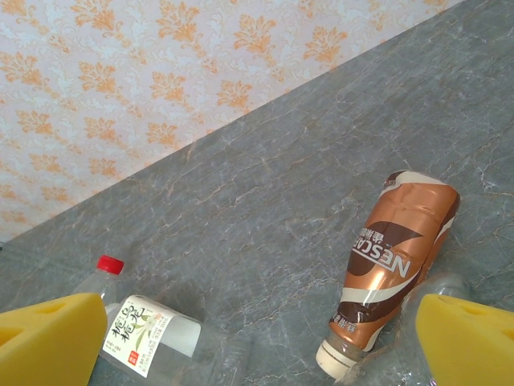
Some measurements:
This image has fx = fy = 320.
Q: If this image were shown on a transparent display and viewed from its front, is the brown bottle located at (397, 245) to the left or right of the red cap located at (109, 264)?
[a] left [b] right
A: b
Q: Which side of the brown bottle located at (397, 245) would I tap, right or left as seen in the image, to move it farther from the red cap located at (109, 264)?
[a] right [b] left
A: b
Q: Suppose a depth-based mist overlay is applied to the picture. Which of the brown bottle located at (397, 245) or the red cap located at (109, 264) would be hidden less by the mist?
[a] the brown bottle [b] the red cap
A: a
